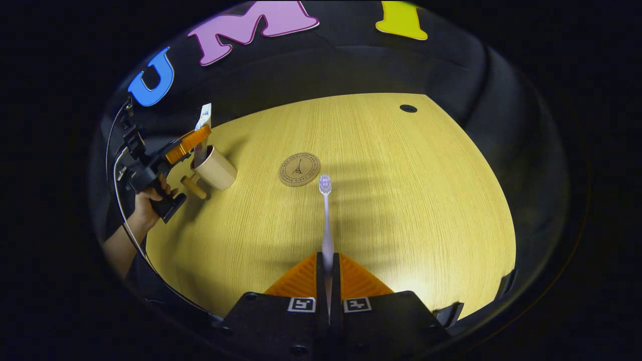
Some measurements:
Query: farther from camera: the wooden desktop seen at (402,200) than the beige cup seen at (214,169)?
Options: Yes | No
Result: No
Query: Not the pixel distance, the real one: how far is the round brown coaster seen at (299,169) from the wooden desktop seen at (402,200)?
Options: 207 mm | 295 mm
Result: 207 mm
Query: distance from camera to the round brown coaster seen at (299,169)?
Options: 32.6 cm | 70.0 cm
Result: 32.6 cm
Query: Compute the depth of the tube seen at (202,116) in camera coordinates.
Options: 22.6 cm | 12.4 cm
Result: 22.6 cm
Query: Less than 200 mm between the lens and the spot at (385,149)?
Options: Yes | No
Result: No
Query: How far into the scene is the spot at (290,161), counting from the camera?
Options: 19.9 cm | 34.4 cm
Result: 34.4 cm
